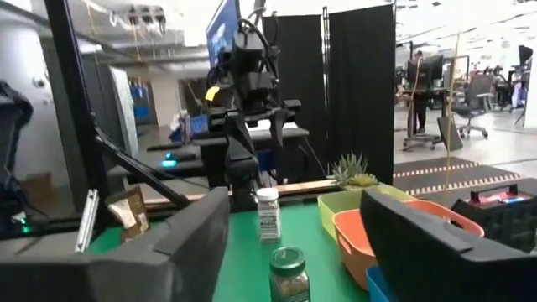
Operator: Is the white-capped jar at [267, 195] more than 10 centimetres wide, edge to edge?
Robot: no
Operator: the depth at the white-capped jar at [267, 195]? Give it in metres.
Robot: ~0.561 metres
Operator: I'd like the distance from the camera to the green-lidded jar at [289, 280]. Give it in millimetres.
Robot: ~323 millimetres
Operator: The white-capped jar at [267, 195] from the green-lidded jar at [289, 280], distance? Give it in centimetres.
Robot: ~24.8 centimetres
